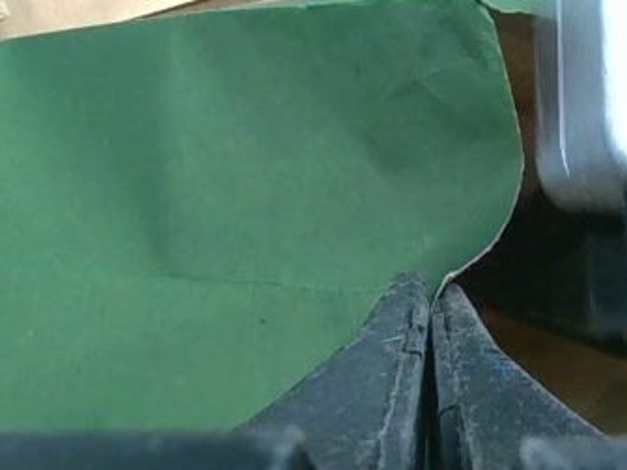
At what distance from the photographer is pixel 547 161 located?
0.446ft

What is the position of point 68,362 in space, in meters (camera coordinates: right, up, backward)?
(-0.052, -0.027, -0.186)

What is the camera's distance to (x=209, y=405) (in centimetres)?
16.2

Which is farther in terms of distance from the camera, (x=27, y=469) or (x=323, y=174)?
(x=323, y=174)

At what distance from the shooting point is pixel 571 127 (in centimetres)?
12.8

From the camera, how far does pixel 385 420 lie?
0.083m

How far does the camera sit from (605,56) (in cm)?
11.7

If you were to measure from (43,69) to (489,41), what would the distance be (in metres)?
0.116

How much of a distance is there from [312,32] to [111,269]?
0.070m

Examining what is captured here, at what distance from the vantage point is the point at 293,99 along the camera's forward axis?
156 mm

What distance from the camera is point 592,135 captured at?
12.1 cm

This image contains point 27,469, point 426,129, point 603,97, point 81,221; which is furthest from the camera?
point 81,221

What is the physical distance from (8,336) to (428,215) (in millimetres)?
109

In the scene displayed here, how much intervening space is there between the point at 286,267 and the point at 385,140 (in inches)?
1.26

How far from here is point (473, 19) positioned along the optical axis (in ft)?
0.427

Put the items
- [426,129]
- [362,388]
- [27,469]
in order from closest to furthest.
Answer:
[27,469] < [362,388] < [426,129]

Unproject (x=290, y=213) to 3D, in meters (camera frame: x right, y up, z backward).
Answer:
(-0.004, 0.004, -0.158)

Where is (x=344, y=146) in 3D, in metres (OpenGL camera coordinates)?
(0.006, 0.017, -0.150)

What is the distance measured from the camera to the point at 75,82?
0.193m

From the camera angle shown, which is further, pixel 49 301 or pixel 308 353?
pixel 49 301

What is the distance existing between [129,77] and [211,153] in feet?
0.099

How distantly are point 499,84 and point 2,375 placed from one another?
0.133m
